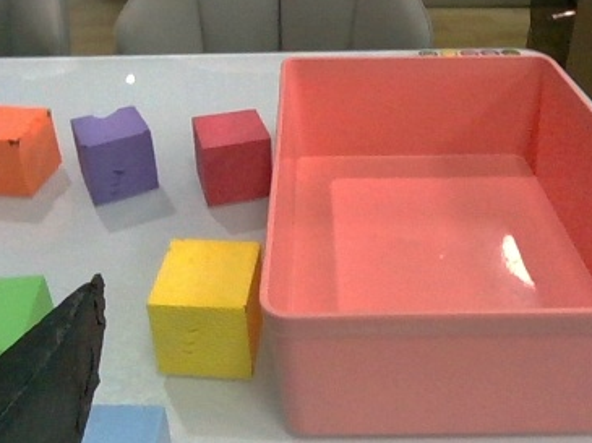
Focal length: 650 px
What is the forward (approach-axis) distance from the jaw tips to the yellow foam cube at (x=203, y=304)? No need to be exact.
approx. 204 mm

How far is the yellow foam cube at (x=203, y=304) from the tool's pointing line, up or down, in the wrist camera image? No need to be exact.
down 199 mm

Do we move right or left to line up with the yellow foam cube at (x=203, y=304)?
left

